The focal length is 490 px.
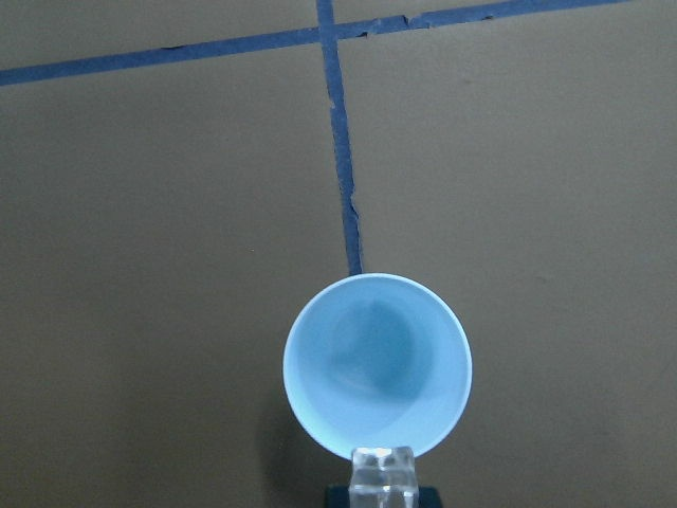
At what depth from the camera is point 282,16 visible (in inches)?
11.76

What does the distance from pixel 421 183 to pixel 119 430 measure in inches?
8.93

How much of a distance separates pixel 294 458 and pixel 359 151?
0.595 ft

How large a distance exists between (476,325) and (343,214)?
0.100 m

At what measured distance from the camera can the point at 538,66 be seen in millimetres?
292

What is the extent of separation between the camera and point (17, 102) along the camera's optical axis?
0.299 metres

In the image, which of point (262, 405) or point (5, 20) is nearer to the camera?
point (262, 405)

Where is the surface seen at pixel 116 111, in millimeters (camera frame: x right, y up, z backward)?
(-135, 86, -297)

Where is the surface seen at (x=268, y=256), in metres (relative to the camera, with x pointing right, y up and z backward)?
(-0.042, -0.002, -0.288)

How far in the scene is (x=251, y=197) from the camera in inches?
11.44

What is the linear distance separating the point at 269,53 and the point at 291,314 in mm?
158

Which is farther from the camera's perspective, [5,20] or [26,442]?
[5,20]

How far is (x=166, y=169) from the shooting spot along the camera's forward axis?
29.3 cm

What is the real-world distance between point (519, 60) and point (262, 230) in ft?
0.603

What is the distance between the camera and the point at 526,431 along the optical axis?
27.6 cm

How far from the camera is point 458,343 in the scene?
0.208 metres

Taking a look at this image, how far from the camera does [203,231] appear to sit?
0.951 ft

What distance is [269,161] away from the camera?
0.292m

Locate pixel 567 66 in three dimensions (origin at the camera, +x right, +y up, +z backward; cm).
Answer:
(13.6, 11.1, -29.1)

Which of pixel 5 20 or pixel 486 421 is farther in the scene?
pixel 5 20

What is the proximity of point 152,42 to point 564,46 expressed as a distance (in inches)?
9.81
